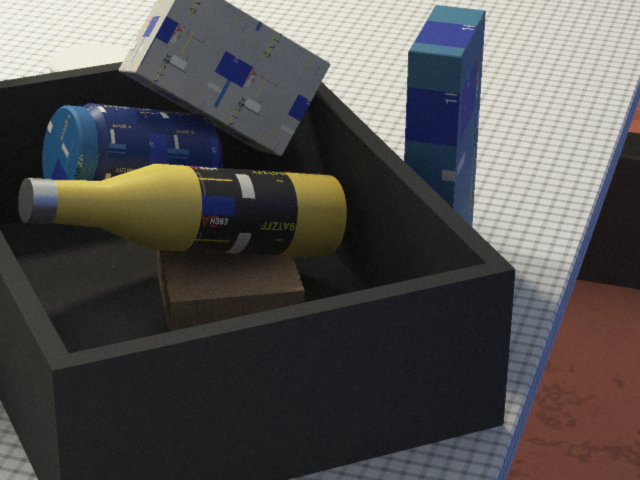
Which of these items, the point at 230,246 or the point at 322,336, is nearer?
the point at 322,336

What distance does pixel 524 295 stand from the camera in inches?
51.25

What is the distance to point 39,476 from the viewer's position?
1.09 meters

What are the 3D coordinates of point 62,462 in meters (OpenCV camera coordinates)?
(-0.151, 0.131, 1.026)

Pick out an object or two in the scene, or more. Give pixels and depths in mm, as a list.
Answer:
- box (446, 104): 1224 mm

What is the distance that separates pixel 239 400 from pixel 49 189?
21.4 centimetres

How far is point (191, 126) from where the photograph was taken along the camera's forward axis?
1263mm

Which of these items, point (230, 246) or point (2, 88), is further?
point (2, 88)

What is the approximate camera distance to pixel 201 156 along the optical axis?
1257mm

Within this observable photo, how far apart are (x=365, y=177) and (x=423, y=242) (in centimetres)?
9.5

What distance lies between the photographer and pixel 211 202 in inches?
47.39

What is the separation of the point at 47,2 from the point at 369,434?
2.739ft

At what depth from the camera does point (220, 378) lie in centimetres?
104.5

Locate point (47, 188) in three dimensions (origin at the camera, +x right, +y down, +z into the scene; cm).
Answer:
(-18.2, -3.4, 116.4)

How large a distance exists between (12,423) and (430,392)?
276 millimetres

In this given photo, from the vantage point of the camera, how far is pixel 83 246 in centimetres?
135.2

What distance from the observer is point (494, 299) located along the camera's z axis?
1.10 m

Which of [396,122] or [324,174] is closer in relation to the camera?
[324,174]
